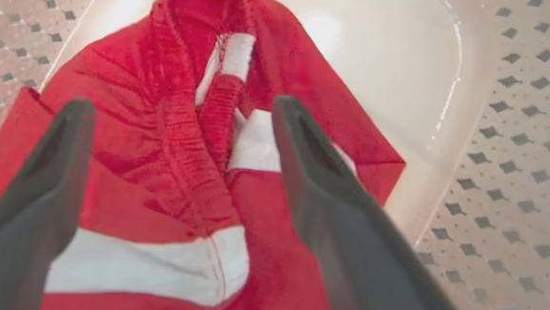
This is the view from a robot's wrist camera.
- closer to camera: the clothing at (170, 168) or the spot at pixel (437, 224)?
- Between the clothing at (170, 168) and the spot at pixel (437, 224), the one closer to the camera is the clothing at (170, 168).
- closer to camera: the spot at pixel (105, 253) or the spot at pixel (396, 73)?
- Between the spot at pixel (105, 253) and the spot at pixel (396, 73), the one closer to the camera is the spot at pixel (105, 253).
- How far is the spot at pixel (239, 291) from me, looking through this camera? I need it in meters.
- Seen from the camera, the spot at pixel (239, 291) lies at a depth of 0.147 m.
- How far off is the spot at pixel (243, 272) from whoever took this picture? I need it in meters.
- The depth at the spot at pixel (243, 272) is 0.140 m.
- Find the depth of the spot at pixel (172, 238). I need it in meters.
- The spot at pixel (172, 238) lies at roughly 0.135 m from the camera.
